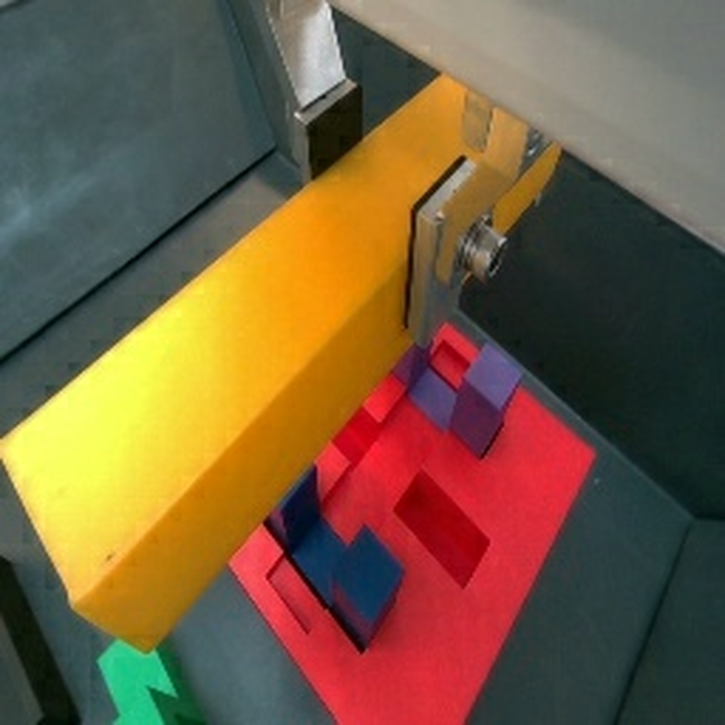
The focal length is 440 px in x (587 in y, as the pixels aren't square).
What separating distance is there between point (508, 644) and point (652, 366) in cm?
19.0

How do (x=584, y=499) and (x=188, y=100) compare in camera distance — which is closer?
(x=584, y=499)

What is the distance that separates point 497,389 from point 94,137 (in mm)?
443

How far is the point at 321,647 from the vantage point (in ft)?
0.90

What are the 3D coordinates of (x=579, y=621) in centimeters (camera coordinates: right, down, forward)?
(17.2, 14.9, 33.5)

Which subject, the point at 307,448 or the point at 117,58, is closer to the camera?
the point at 307,448

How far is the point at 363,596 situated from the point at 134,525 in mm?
176

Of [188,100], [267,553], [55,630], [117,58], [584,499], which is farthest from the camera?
[188,100]

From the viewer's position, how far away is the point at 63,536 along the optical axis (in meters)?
0.08

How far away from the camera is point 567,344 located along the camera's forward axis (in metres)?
0.38

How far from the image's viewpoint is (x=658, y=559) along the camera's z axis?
0.36m

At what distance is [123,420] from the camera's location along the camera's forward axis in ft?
0.31

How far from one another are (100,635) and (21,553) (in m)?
0.09

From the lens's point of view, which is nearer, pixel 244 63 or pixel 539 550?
pixel 539 550

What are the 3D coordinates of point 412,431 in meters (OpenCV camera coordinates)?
(0.046, 0.042, 0.354)

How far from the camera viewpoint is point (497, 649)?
0.904ft

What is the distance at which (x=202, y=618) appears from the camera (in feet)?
1.09

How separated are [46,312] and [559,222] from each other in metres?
0.47

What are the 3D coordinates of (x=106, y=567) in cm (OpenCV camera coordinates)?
(-4.5, 2.8, 8.0)

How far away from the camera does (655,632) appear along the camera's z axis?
0.33 meters

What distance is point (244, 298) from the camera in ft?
0.36

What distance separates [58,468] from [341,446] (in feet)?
0.93

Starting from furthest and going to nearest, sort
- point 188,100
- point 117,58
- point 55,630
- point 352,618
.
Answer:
point 188,100 > point 117,58 > point 55,630 > point 352,618
